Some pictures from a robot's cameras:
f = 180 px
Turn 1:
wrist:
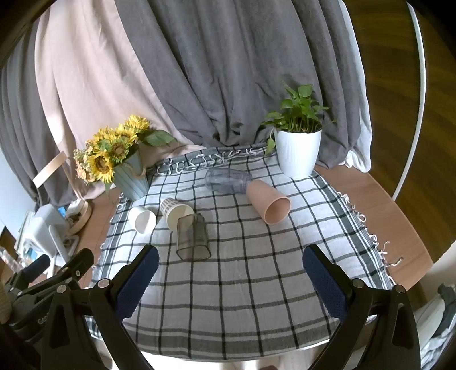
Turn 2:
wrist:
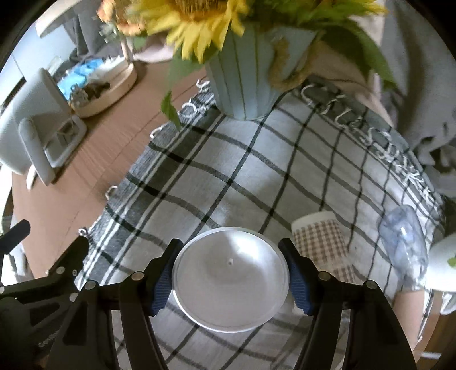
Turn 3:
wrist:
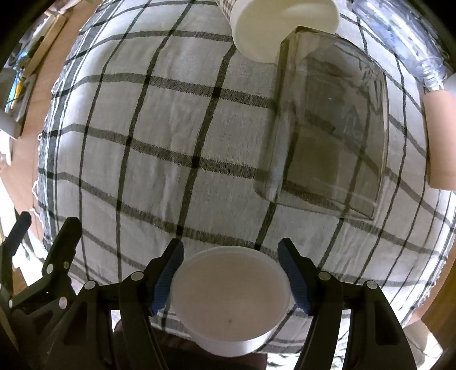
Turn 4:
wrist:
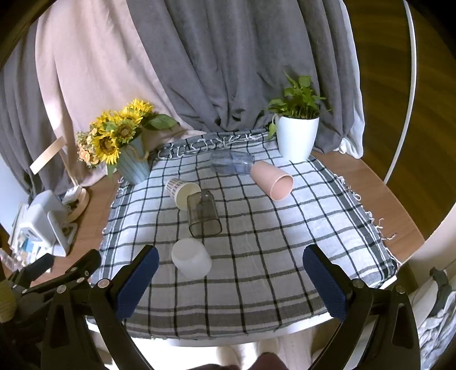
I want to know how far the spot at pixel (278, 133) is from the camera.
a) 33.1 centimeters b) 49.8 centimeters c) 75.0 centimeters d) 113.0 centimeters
b) 49.8 centimeters

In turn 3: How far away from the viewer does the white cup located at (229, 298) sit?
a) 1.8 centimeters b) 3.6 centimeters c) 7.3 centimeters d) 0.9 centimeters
c) 7.3 centimeters

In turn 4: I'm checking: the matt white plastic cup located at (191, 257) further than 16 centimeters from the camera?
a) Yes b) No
a) Yes

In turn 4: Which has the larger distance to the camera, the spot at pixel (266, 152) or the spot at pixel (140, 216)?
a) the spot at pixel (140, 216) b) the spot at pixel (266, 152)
b) the spot at pixel (266, 152)

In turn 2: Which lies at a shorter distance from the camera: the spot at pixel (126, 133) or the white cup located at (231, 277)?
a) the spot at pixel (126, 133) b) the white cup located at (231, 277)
b) the white cup located at (231, 277)

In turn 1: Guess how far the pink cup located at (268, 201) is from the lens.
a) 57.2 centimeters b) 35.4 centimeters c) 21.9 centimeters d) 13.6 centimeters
b) 35.4 centimeters

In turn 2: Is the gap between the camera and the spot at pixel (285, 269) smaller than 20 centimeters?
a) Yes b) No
a) Yes

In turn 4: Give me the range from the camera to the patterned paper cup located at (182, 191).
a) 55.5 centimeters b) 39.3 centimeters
b) 39.3 centimeters

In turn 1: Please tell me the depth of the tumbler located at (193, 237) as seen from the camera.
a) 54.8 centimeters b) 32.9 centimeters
b) 32.9 centimeters

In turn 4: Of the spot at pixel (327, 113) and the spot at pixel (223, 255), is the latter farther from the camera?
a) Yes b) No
b) No

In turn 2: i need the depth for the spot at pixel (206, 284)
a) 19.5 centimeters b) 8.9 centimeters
b) 8.9 centimeters

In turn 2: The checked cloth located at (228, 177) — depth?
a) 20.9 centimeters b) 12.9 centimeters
a) 20.9 centimeters

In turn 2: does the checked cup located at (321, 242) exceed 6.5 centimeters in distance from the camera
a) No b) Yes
b) Yes

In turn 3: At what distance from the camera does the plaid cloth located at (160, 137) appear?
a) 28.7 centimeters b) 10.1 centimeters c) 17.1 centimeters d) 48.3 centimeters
b) 10.1 centimeters

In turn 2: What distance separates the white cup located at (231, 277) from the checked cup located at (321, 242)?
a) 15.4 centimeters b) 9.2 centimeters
b) 9.2 centimeters

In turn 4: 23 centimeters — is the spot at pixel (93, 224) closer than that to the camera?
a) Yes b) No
b) No

